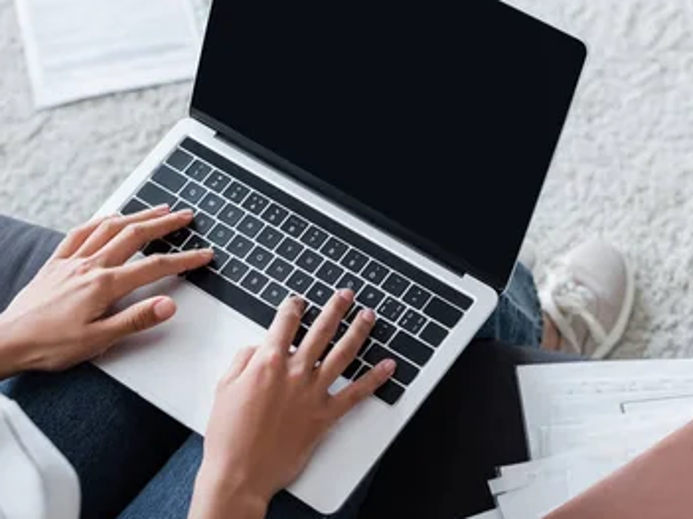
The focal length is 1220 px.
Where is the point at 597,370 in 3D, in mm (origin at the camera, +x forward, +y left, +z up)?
(979, -201, -89)

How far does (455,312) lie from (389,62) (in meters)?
0.20

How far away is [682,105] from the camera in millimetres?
1525

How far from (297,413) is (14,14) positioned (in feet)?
3.37

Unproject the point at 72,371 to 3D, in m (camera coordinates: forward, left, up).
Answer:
(0.95, 0.21, -0.09)

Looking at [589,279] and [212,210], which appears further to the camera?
[589,279]

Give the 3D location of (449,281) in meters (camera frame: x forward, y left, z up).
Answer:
(0.95, -0.08, -0.02)

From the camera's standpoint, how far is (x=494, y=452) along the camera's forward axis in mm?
938

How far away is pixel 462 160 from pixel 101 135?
0.81 m

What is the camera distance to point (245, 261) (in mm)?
978

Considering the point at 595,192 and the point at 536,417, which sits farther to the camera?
the point at 595,192

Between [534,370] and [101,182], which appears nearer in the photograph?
[534,370]

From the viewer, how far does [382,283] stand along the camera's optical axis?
96 centimetres

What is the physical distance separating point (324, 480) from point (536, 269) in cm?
66

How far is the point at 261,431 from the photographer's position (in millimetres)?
849

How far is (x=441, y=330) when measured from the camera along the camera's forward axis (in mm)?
936

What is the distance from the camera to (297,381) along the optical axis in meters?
0.87

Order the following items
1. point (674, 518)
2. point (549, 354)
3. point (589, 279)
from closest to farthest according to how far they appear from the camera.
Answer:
point (674, 518), point (549, 354), point (589, 279)

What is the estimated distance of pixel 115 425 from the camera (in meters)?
0.95

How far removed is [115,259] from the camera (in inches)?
37.6

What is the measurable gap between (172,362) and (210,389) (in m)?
0.04

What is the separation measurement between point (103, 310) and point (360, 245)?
207 mm

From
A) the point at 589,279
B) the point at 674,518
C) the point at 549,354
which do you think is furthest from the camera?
the point at 589,279
